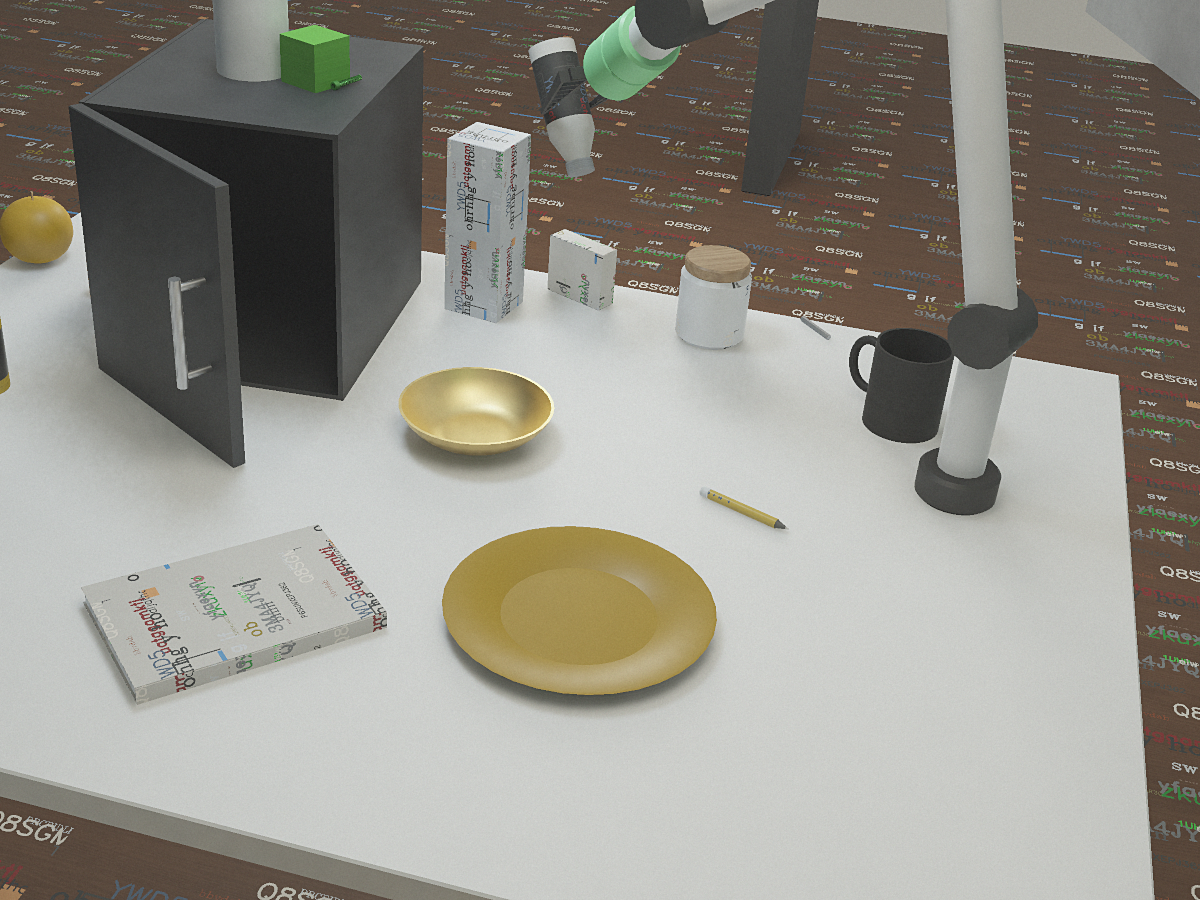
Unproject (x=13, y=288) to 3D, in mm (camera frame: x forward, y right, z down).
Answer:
(1768, -687, -189)

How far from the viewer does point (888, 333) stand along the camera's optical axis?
5.312 ft

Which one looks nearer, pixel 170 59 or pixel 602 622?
pixel 602 622

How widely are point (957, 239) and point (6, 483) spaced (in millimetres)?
3045

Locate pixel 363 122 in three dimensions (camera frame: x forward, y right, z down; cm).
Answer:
(152.3, -23.9, -33.1)

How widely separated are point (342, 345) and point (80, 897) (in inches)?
34.20

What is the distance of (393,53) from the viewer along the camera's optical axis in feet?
5.506

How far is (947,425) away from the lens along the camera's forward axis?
147.9cm

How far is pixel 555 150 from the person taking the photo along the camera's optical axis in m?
4.358

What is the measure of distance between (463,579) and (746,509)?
0.986 feet

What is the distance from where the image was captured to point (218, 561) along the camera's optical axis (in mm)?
1315

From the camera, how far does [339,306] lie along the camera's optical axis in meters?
1.542

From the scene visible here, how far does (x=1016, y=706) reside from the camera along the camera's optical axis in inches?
49.24

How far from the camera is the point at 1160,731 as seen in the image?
235.8cm

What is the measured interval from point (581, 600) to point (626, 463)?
243 mm

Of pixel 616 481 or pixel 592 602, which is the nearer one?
pixel 592 602
